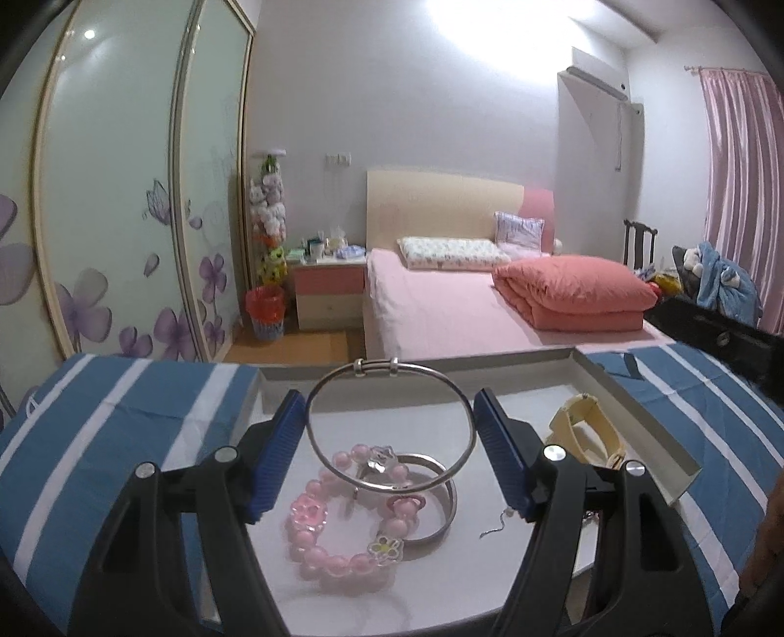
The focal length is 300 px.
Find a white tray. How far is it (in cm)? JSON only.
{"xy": [483, 565], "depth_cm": 12.1}
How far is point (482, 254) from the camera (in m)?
1.730
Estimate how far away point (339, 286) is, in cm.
181.6
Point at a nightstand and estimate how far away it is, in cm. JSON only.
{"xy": [328, 286], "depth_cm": 181.0}
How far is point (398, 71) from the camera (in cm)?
158.8
